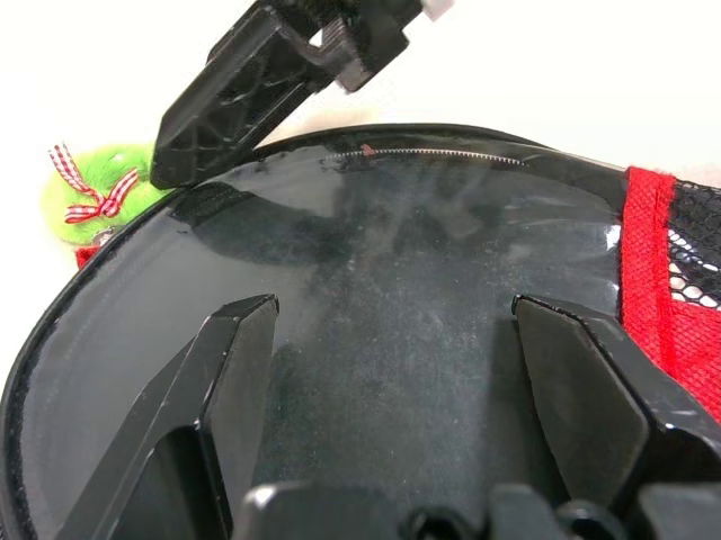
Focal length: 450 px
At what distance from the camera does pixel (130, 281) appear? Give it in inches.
around 5.7 inches

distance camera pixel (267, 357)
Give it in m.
around 0.098 metres

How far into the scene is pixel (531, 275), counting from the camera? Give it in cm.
around 12.2 centimetres

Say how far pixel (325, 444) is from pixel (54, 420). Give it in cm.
around 6.8 centimetres

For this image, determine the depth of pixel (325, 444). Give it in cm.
around 9.7 centimetres

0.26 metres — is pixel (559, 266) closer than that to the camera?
yes

